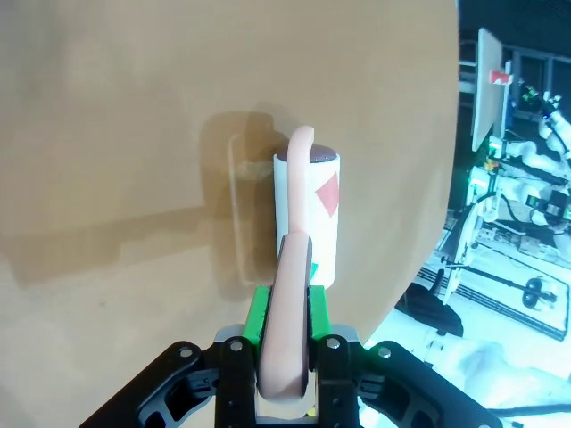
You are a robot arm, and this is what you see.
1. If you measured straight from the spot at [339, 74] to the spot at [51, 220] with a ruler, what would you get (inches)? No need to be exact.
Around 9 inches.
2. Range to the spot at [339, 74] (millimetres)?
Around 255 millimetres.
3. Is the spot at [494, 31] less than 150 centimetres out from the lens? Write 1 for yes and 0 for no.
0
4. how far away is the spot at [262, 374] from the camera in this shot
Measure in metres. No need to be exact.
Around 0.10 metres.
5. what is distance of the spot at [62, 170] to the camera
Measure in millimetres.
Around 119 millimetres.
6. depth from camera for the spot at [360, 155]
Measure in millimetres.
Around 318 millimetres.
